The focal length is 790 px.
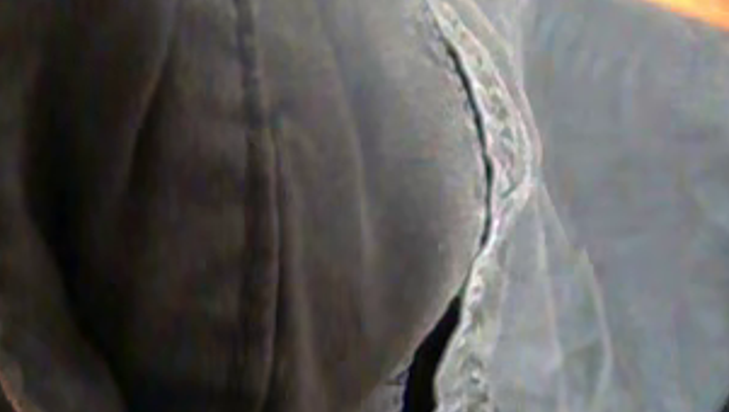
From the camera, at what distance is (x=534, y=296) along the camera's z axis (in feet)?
1.141

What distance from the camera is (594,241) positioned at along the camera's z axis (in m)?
0.390

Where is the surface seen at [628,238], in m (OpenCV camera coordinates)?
(0.122, 0.016, 0.403)

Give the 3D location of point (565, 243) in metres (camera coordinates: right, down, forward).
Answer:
(0.086, 0.017, 0.370)

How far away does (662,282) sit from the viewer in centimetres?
41.0

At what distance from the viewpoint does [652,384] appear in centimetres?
39.9

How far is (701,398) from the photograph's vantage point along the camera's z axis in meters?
0.415

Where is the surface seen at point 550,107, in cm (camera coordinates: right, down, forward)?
(8.2, -4.4, 38.5)

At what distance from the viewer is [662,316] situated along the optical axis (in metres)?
0.408

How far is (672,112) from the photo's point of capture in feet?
1.399

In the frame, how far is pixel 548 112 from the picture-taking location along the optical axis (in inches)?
15.10

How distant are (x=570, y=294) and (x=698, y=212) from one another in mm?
102

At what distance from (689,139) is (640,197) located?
1.79 inches

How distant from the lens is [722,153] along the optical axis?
17.34 inches
